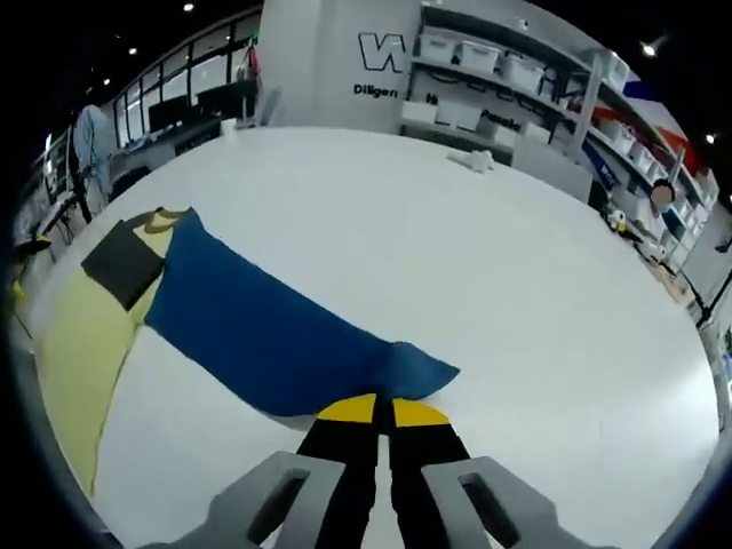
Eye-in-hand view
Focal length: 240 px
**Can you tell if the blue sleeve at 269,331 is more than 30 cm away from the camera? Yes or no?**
no

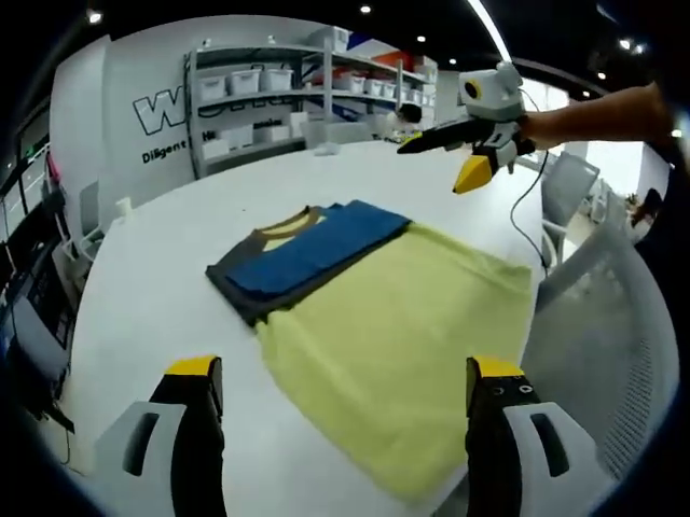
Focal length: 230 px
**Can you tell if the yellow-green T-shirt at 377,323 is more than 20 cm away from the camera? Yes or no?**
yes

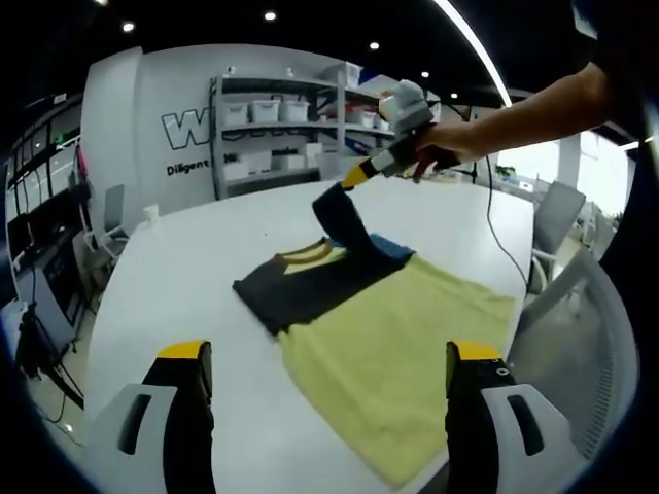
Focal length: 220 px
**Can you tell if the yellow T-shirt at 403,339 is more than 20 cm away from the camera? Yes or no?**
yes

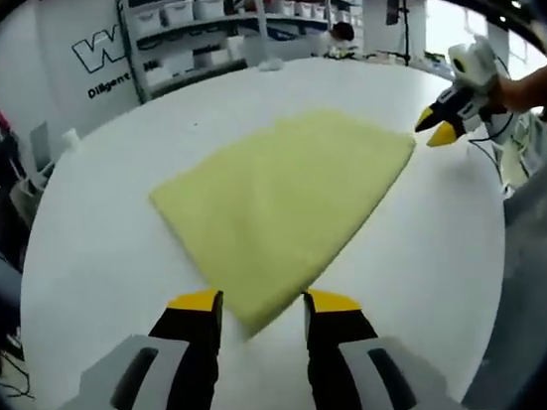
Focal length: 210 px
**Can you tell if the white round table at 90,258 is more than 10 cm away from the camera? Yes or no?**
yes

